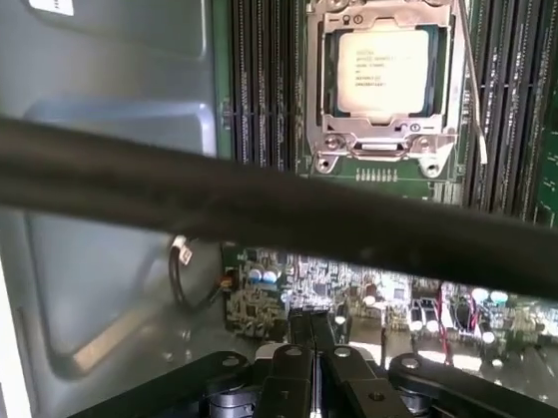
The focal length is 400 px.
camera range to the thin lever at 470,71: 7.3 inches.
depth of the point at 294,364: 4.3 inches.
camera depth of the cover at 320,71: 7.9 inches.
